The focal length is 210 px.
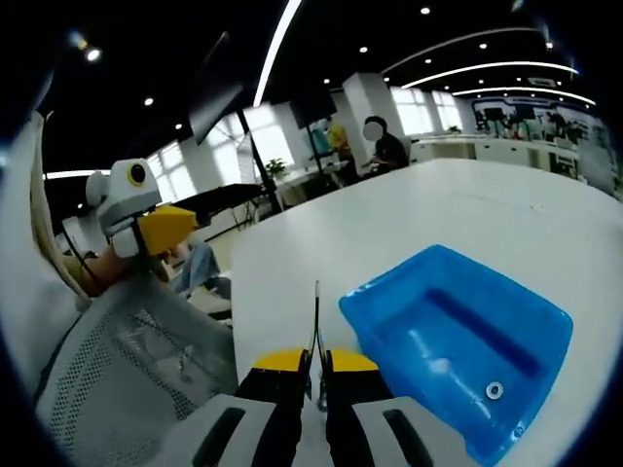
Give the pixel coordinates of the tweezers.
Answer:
(317,315)

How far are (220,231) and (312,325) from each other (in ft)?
14.066

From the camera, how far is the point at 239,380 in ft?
0.552

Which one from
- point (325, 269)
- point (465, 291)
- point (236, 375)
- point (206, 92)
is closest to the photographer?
point (465, 291)

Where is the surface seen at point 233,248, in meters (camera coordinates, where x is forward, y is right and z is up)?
(0.567, -0.238, 0.000)

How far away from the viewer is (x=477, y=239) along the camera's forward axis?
244mm

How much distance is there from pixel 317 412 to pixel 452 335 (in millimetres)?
131

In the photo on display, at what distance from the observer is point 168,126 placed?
264.0cm

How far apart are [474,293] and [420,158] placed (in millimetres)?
3197

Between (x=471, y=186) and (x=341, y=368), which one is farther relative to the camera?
(x=471, y=186)

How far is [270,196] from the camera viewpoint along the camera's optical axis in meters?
0.964

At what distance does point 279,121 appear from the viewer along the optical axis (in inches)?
145.49

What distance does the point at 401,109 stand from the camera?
12.889ft

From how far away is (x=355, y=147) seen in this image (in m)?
4.167

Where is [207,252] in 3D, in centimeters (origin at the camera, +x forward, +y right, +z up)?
(101.4, -58.3, -2.1)

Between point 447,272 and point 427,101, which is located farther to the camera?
point 427,101

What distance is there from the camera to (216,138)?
3411mm

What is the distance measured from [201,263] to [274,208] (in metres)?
0.470
